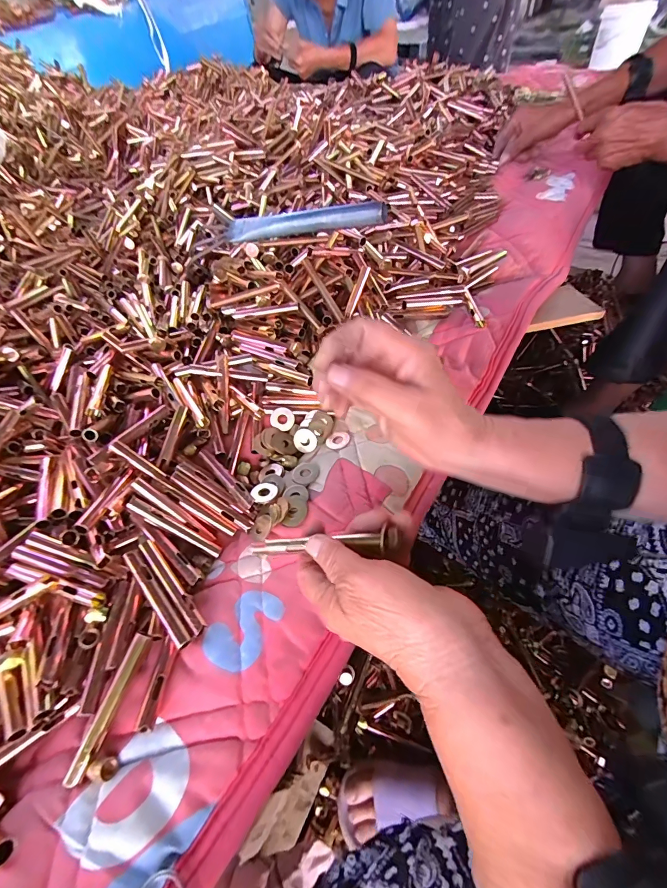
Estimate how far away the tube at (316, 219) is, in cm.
46.2
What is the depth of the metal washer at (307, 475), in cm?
35.4
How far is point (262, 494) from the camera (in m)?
0.340
